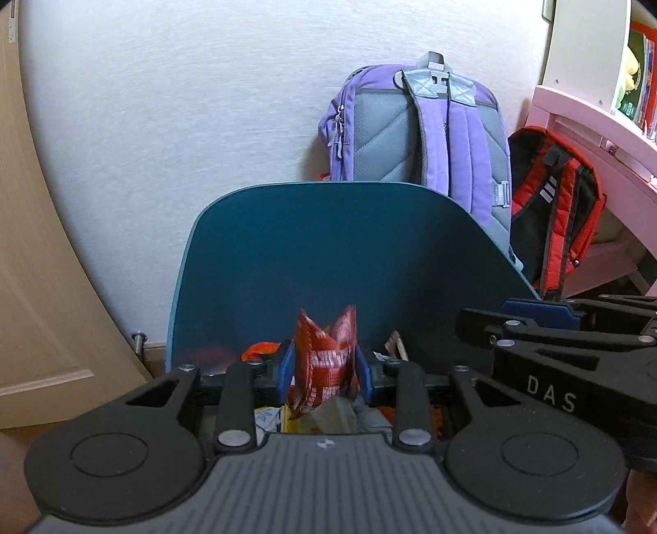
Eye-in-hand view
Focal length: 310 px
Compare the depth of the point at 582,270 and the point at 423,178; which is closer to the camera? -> point at 423,178
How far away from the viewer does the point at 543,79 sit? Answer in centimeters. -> 44.7
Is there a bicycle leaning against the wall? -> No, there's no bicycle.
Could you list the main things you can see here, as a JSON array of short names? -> ["teal bin", "red wrapper", "purple backpack", "red and black backpack", "wooden door", "pink shelf", "books", "black gripper"]
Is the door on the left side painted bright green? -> No, it's a light wood color.
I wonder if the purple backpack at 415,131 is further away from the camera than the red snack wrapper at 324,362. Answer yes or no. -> Yes
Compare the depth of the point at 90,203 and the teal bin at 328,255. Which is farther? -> point at 90,203
